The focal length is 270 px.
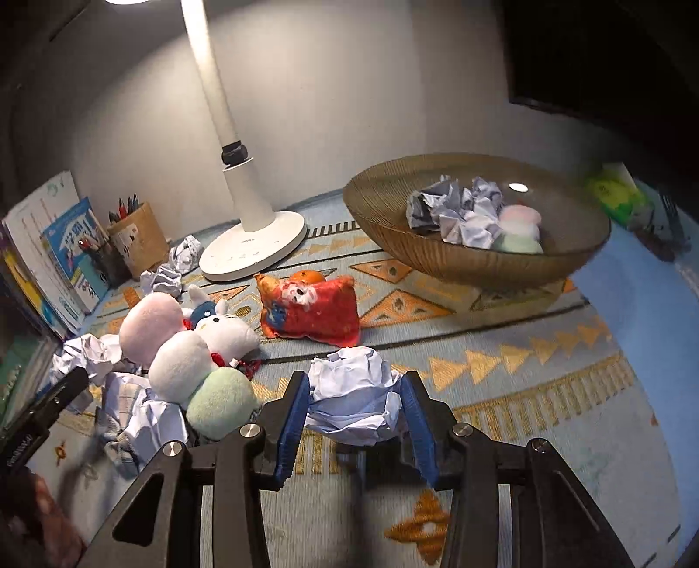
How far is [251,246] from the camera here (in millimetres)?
324

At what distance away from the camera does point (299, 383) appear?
106mm

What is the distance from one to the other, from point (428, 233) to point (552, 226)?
0.159m

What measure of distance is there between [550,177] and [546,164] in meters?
0.183

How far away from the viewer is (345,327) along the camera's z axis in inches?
7.85

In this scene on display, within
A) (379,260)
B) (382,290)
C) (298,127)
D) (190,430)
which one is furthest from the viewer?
(298,127)

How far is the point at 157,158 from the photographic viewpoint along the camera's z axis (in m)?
0.327

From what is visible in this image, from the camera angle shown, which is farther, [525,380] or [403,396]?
[525,380]

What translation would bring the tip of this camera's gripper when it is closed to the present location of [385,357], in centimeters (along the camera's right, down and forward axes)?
(2.2, -0.3, 6.0)

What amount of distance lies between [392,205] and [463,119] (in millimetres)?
208

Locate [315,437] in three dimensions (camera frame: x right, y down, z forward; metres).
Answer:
(-0.023, 0.080, 0.154)

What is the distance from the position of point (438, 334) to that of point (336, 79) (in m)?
0.369

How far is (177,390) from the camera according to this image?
0.458ft

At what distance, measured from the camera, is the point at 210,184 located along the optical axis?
0.379m

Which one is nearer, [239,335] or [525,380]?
[525,380]

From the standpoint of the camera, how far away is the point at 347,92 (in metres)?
0.296

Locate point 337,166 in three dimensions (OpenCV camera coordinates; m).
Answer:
(-0.024, -0.223, 0.379)

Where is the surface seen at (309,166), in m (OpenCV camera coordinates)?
(-0.068, -0.225, 0.376)

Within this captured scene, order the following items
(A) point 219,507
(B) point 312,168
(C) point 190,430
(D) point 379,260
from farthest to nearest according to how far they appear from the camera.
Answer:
(B) point 312,168 > (D) point 379,260 > (C) point 190,430 > (A) point 219,507

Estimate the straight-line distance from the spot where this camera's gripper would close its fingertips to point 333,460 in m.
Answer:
0.055

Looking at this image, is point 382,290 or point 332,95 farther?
point 332,95

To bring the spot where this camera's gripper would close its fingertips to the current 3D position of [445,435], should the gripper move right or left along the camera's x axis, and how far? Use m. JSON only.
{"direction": "right", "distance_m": 0.028}

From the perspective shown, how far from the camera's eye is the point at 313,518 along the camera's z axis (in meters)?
0.115

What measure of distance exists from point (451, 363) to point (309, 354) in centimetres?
10.5

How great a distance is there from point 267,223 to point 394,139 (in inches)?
9.09

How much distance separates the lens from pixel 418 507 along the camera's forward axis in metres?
0.112

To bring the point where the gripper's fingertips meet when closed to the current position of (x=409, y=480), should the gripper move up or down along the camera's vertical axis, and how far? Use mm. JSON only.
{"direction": "down", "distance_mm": 58}
